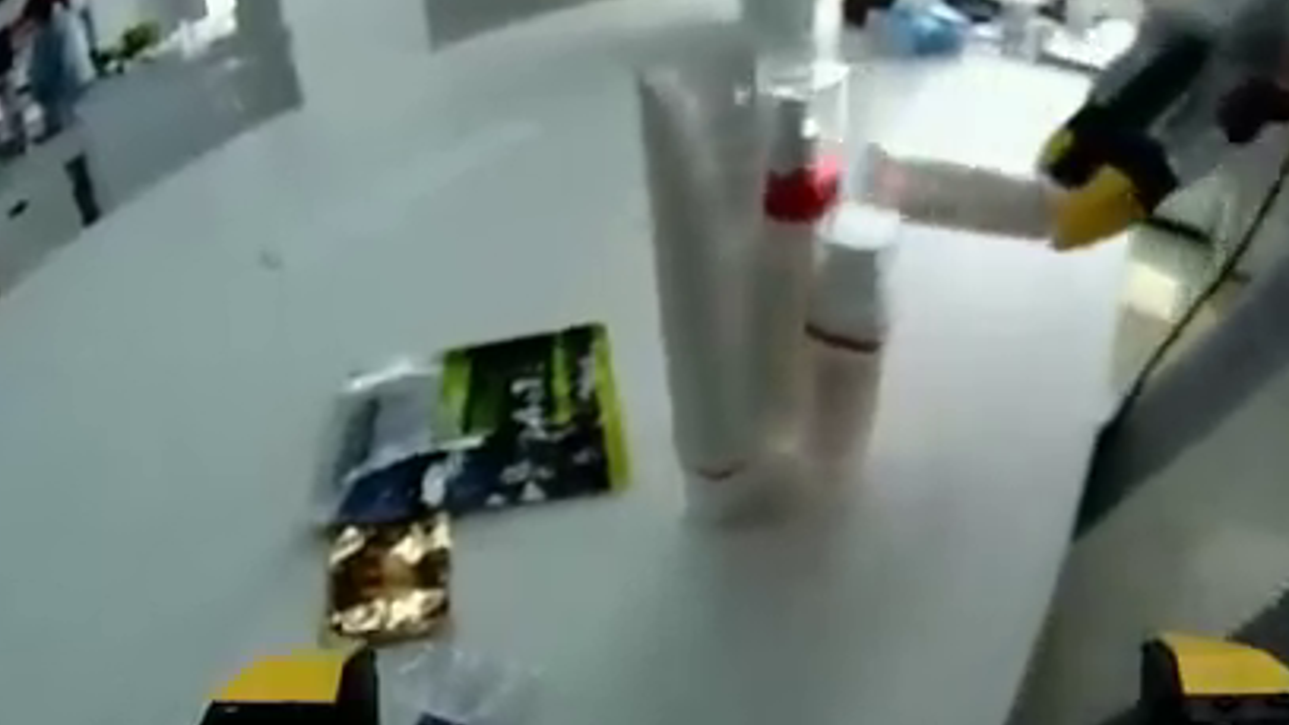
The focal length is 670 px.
If a robot that mixes up left and right were told to grab the one on the right in this view, which of the gold packet at (387, 568) or the shorter bottle at (850, 280) would it grab? Return JSON. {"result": "the gold packet"}
After turning this image a quarter turn counterclockwise, is the shorter bottle at (850, 280) above or below the gold packet at (387, 568)? Return JSON. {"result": "above"}
